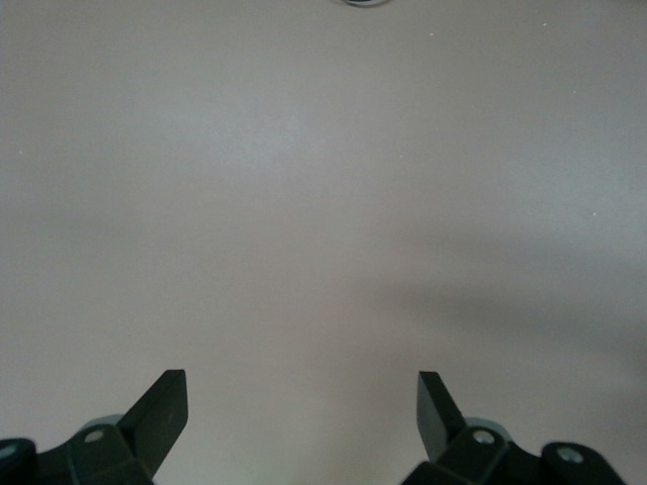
From this vantage point, how far off is pixel (264, 85)? [inches] A rough figure will do.
24
Please report the distance between the lens and pixel (50, 113). [inches] A rough figure will do.
25
Range to pixel (192, 383)? [inches] A rough figure will do.
27
